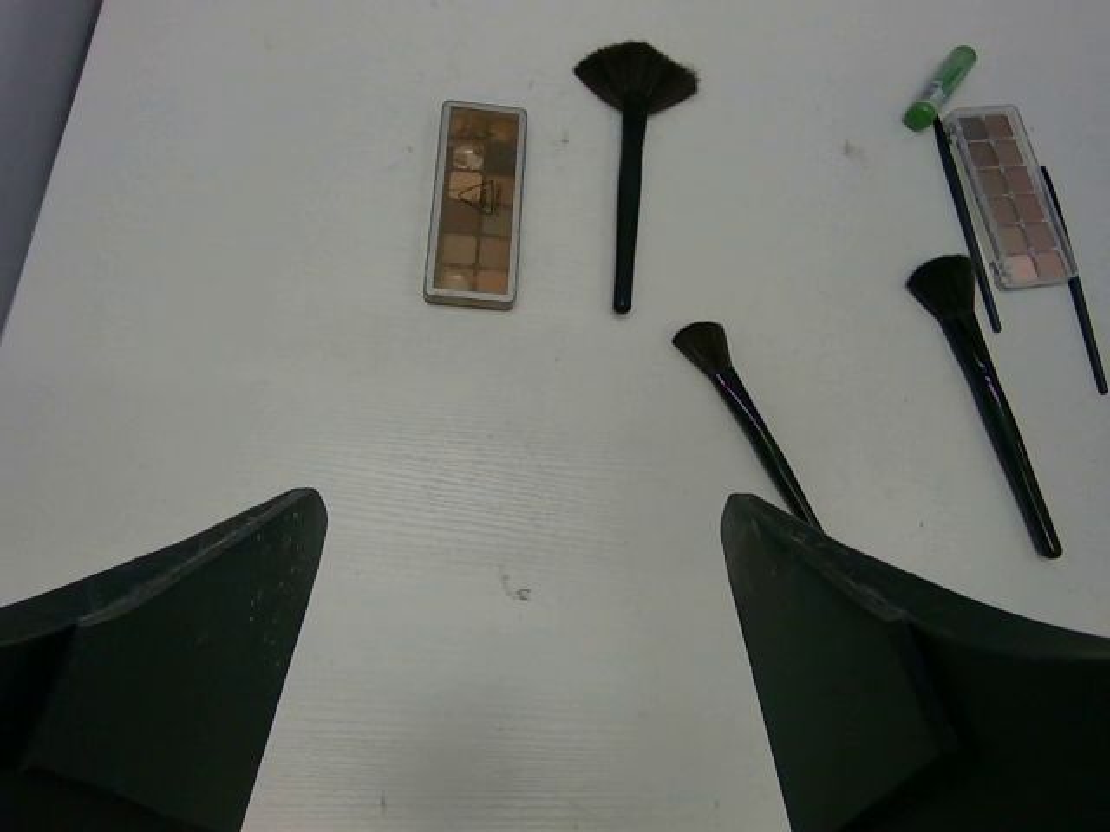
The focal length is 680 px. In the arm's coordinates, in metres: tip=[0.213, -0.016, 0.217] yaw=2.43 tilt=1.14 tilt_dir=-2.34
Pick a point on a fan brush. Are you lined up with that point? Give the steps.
Fan brush: at (630, 156)
Going straight down, the gripper lands at: (485, 561)
Gap right in the image ~ 0.080 m
Gap up in the image ~ 0.242 m
Image right, in the arm's axes = (cos(yaw), sin(yaw)) = (cos(2.43), sin(2.43)) = (-0.757, 0.653)
Image up, in the arm's axes = (-sin(yaw), cos(yaw)) = (-0.653, -0.757)
Move = gap right * image right + gap up * image up = 0.080 * (-0.757, 0.653) + 0.242 * (-0.653, -0.757) = (-0.219, -0.131) m
Goal = tip + move = (0.213, -0.016) + (-0.219, -0.131) = (-0.006, -0.147) m
Length of the move = sqrt((-0.219)**2 + (-0.131)**2) = 0.255 m
Lined up (within 0.02 m)? 0.255 >= 0.02, so no
